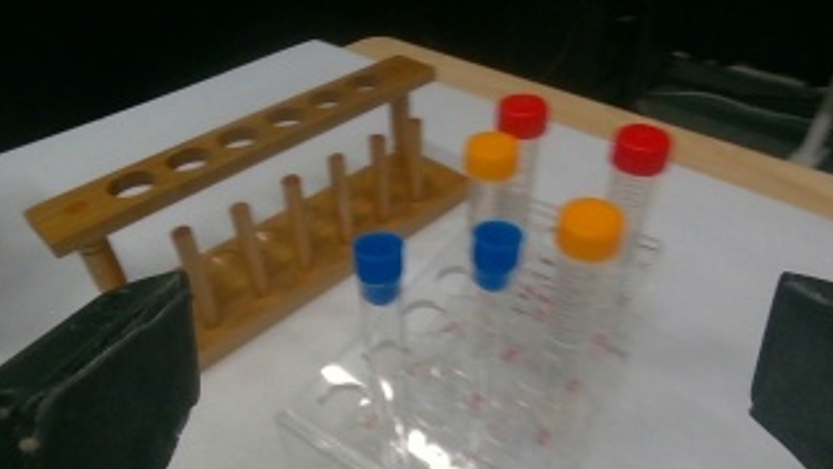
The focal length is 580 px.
gripper aperture needed for the blue-capped tubes? (Unit: inches) Digits only. 0.6
Guess the length of the blue-capped tubes. (Unit: inches) Digits only. 2.4
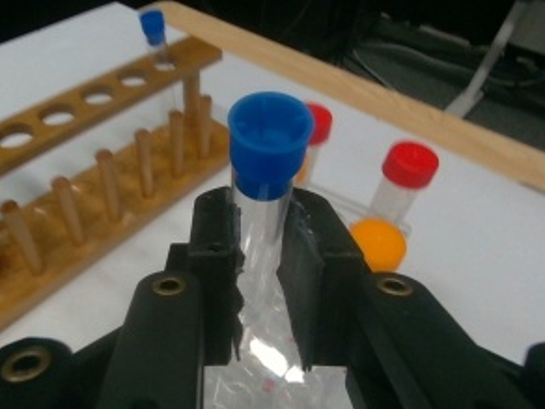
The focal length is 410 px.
gripper aperture needed for the blue cap? (Unit: inches) Digits only. 0.5
Guess the length of the blue cap. (Unit: inches) Digits only. 0.7
